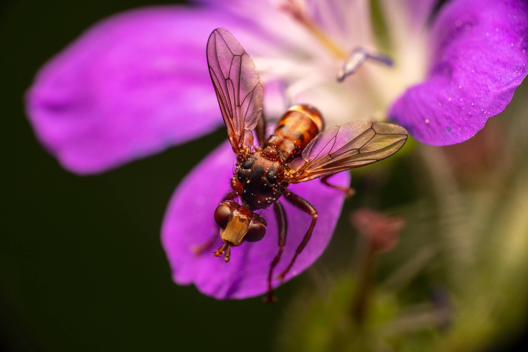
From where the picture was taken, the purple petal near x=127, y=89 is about 0.051 m away.
